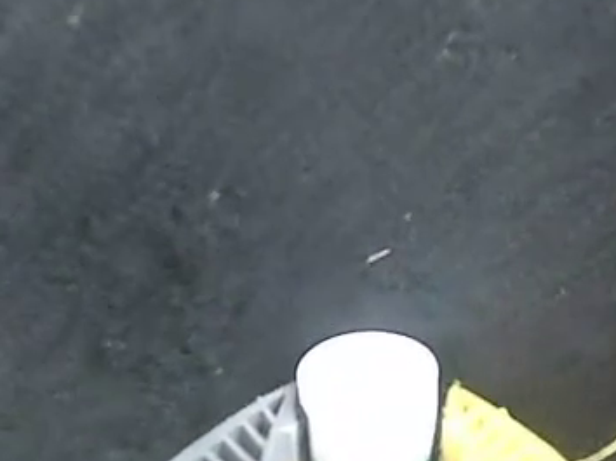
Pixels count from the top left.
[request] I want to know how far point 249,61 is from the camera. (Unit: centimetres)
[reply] approx. 10.9 centimetres
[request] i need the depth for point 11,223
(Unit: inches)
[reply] approx. 4.9 inches
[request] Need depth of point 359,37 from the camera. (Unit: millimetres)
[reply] approx. 106 millimetres
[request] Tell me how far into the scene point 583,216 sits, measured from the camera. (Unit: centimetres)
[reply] approx. 11.4 centimetres
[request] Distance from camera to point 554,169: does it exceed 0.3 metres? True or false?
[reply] false
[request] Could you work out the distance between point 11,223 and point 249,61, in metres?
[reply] approx. 0.046 metres
